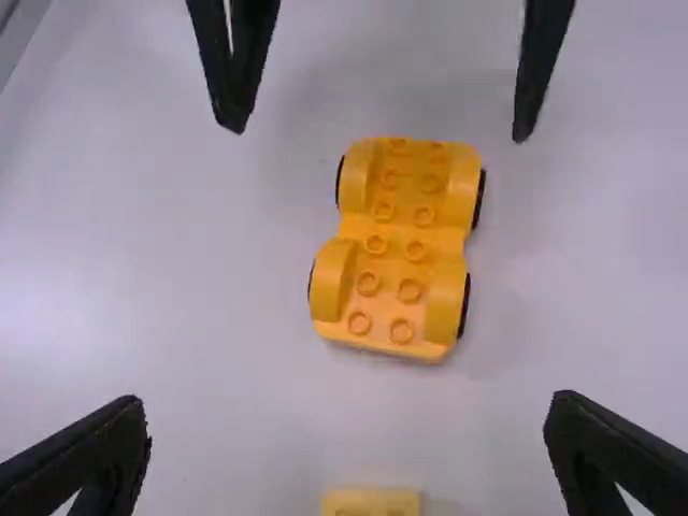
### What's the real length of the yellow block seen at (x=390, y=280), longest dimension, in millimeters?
roughly 88 millimeters

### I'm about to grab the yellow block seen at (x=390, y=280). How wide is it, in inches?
roughly 1.9 inches

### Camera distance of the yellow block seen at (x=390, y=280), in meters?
roughly 0.159 meters

